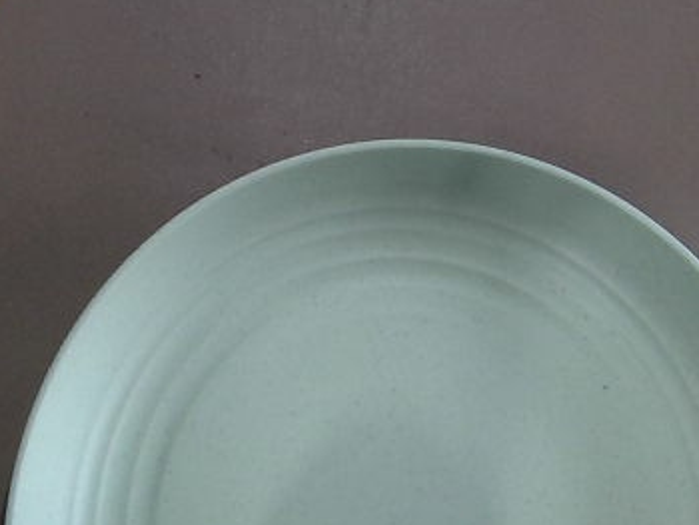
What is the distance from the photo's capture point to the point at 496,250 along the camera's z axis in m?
0.30

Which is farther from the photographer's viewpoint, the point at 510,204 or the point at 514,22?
the point at 514,22

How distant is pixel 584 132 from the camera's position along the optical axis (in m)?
0.32

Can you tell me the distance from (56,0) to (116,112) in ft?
0.14

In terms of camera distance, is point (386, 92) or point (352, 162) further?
point (386, 92)

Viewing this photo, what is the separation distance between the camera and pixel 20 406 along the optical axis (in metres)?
0.27

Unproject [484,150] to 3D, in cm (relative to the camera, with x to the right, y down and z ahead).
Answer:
(4.0, -3.3, 28.0)

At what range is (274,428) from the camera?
282 mm

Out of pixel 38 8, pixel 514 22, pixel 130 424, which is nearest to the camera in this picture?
pixel 130 424

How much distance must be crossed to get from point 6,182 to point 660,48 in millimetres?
223

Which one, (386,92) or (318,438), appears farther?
(386,92)

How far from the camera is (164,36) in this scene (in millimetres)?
297

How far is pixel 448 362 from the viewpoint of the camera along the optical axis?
11.61 inches

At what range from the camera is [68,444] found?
0.26m

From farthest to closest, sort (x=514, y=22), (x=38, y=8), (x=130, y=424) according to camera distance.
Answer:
1. (x=514, y=22)
2. (x=38, y=8)
3. (x=130, y=424)

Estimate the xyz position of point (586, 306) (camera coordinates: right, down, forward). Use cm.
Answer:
(7.3, 1.4, 30.1)

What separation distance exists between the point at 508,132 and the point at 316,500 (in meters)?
0.14

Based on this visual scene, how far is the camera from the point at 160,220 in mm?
289

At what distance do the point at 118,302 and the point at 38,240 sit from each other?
4.5 centimetres

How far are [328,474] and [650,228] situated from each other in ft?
0.40

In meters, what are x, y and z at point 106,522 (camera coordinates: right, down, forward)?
(-0.070, 0.075, 0.264)

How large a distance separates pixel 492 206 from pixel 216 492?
12.1cm

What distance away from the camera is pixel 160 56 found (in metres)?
0.29
